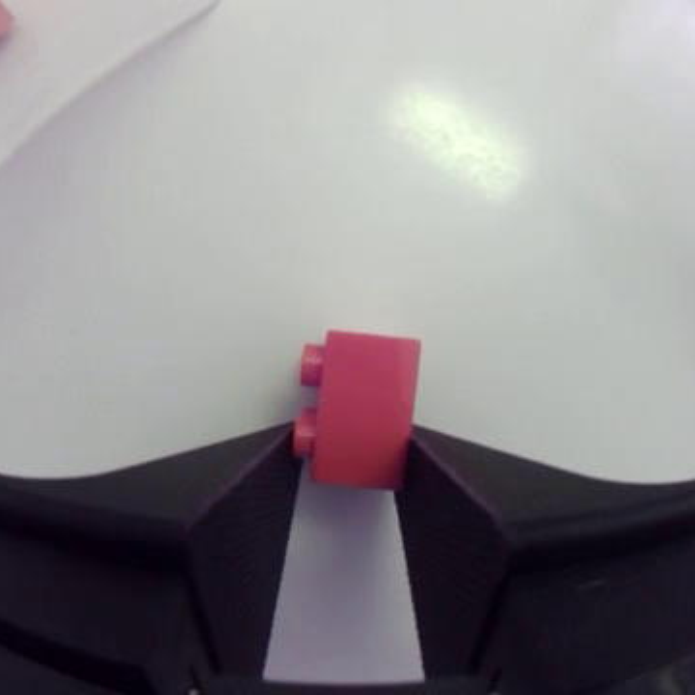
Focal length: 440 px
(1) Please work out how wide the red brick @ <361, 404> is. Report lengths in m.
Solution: Approximately 0.023 meters
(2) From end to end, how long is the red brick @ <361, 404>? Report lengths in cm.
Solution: Approximately 3.5 centimeters
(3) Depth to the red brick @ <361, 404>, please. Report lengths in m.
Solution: Approximately 0.095 meters
